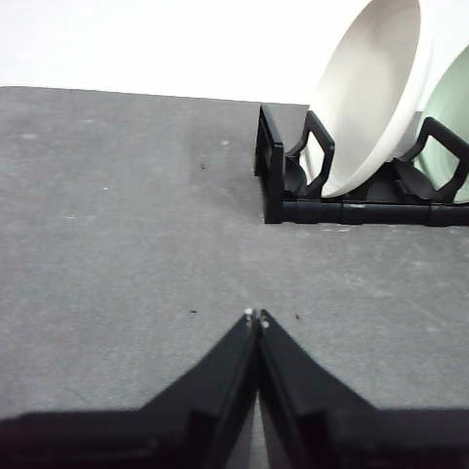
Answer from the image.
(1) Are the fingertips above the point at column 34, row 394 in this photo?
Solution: Yes.
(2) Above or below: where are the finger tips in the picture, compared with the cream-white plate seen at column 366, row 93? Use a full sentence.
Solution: In the picture, the finger tips are below the cream-white plate seen at column 366, row 93.
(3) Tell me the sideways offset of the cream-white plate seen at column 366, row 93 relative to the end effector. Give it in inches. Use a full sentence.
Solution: I need to move sideways to line up with the cream-white plate seen at column 366, row 93, and the move is 4.4 inches to the right.
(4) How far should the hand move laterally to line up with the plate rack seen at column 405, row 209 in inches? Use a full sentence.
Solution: The TCP must translate sideways to align with the plate rack seen at column 405, row 209, by 5.7 inches to the right.
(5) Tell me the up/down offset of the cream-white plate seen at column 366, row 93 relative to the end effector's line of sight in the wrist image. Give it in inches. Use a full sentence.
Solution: The vertical component of the cream-white plate seen at column 366, row 93's offset from the gripper axis, in the wrist image, is 1.9 inches up.
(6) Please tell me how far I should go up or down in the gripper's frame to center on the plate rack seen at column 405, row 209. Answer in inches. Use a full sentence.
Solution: The up/down move of the end effector in its own frame that lines it up with the plate rack seen at column 405, row 209 is 2.2 inches down.
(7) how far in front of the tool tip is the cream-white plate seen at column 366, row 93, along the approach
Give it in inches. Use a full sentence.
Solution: In the pointing direction, the distance still to close between the jaws and the cream-white plate seen at column 366, row 93 is 14.1 inches.
